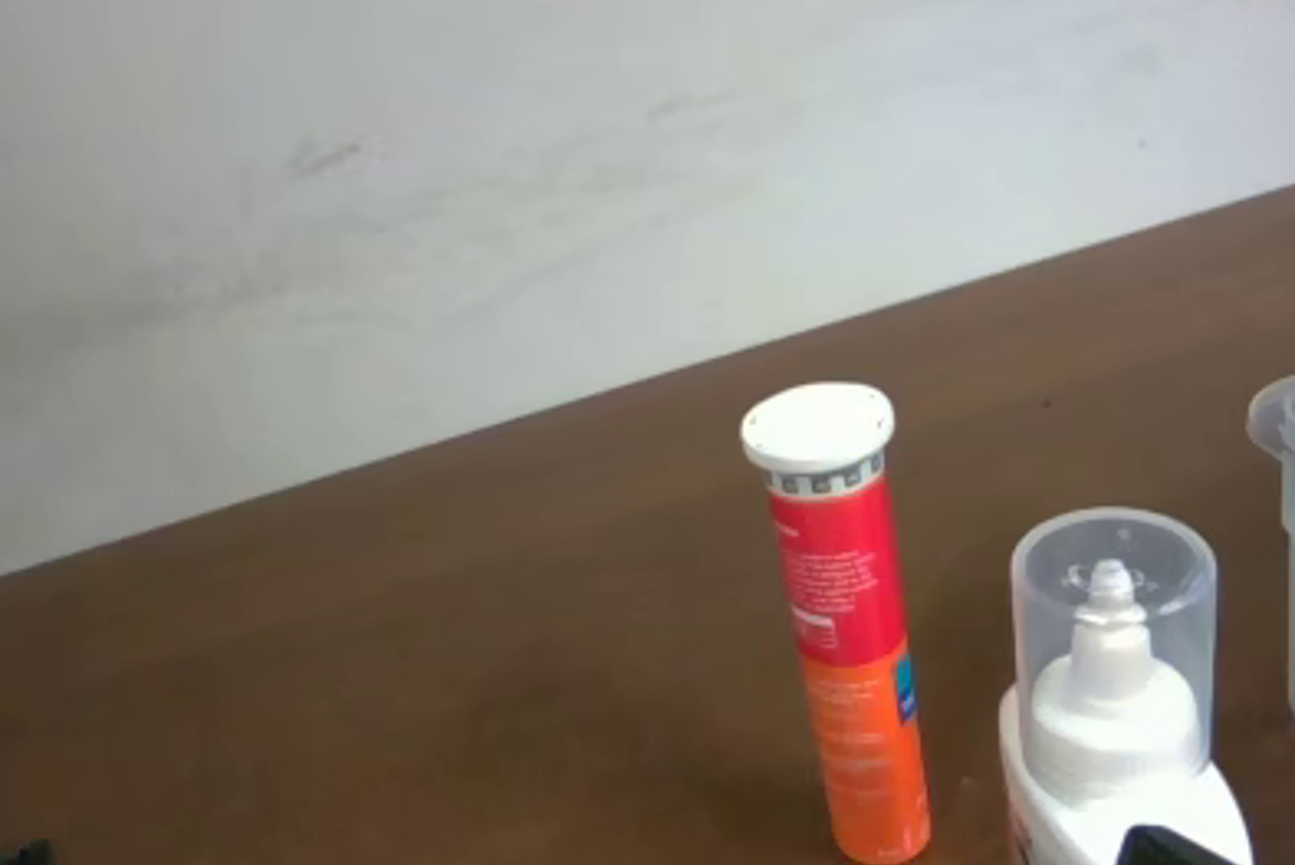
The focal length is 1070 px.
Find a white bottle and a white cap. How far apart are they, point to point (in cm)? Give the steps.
White bottle: pixel (1102, 738), depth ~ 17.8 cm
White cap: pixel (1109, 564), depth ~ 16.7 cm
Offset in the image plane ~ 3.0 cm
Depth offset = 17.8 - 16.7 = 1.1 cm
Total distance = sqrt(offset in the image plane**2 + depth offset**2) = sqrt(3.0**2 + 1.1**2) = 3.2 cm
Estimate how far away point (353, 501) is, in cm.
59.8
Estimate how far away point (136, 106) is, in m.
0.53
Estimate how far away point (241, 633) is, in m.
0.50
